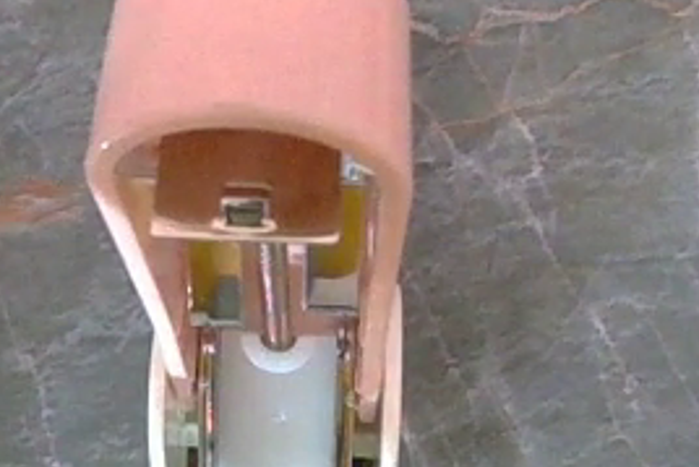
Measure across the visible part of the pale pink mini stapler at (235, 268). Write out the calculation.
Real span ≈ 2.2 cm
Edges: (129, 268), (397, 268)
Span in pixels = 397 - 129 = 268 px
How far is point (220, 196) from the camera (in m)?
0.069
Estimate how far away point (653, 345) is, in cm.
12.7
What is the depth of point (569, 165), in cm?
12.7
